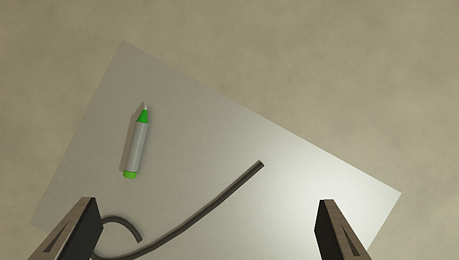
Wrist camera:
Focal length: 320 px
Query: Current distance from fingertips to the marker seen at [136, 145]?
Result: about 0.270 m
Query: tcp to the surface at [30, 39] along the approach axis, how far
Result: about 0.287 m
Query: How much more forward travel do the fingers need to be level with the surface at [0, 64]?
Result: about 0.273 m
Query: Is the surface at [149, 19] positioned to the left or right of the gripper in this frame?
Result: left
